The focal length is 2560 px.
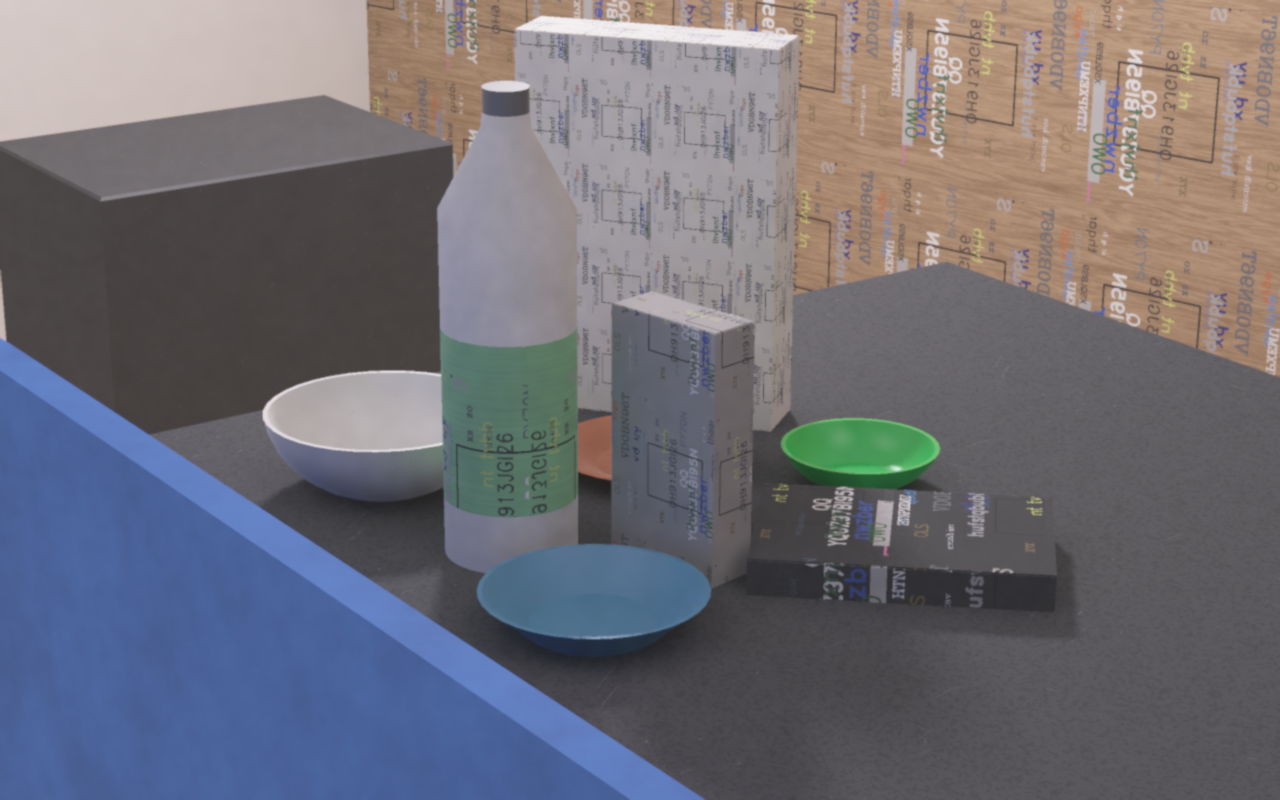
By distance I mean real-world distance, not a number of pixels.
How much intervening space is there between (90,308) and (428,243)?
51.0cm

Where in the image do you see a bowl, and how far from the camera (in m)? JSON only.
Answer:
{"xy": [363, 425], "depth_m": 1.854}

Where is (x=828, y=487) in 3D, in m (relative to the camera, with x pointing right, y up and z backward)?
(0.128, -0.059, -1.731)

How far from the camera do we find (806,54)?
475.8 centimetres

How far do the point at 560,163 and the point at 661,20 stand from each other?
3.135 meters

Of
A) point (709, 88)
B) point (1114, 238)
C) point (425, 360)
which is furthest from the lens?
point (1114, 238)

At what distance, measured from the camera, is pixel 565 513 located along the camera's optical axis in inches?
65.31

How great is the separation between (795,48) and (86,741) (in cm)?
82.5

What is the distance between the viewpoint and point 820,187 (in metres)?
4.815

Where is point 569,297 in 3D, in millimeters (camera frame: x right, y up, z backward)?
(-45, 65, -1616)

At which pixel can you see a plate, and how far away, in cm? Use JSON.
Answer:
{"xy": [593, 597], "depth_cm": 160.9}

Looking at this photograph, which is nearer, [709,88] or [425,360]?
[709,88]

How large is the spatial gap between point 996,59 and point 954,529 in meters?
2.930

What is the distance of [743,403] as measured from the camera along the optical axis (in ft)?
5.281

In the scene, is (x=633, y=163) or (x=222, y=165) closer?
(x=633, y=163)

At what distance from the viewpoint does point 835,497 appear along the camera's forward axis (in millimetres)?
1714

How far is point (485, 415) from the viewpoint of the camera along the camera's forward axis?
1618mm

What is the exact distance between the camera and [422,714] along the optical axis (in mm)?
951

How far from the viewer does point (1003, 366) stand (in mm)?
2050
